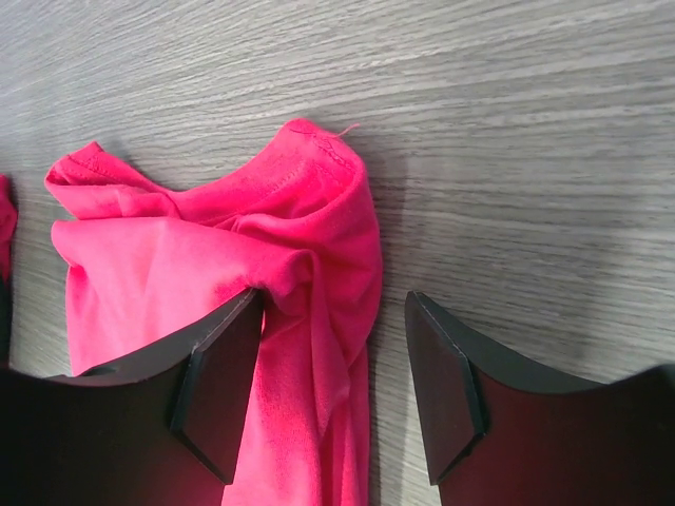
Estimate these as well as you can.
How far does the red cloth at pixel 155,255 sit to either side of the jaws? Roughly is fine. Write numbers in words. left eighty-one millimetres
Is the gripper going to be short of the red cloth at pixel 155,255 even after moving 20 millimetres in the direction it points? yes
